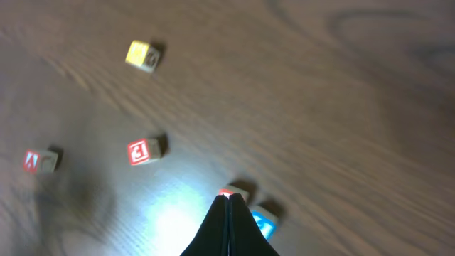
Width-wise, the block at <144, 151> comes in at 4.2 centimeters.
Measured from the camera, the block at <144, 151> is 30.9 centimeters away.
